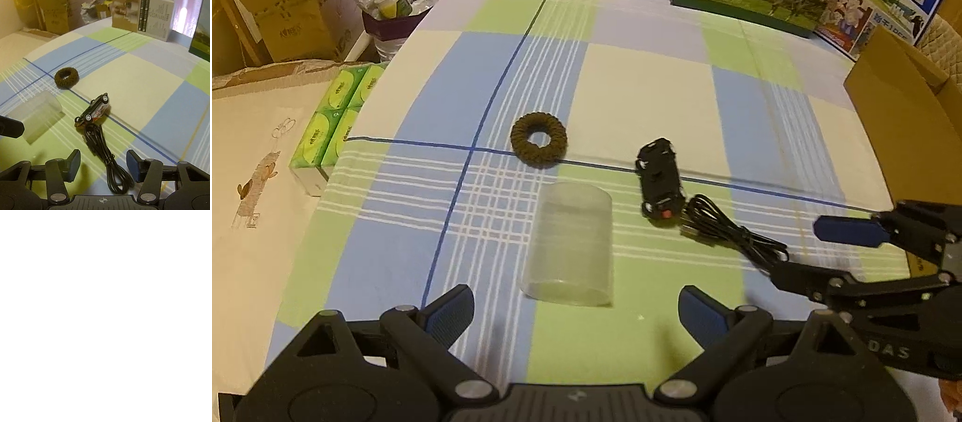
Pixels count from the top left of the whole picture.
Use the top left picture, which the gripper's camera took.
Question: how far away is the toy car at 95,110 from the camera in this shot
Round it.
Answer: ~21 cm

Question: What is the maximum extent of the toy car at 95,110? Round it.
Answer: ~6 cm

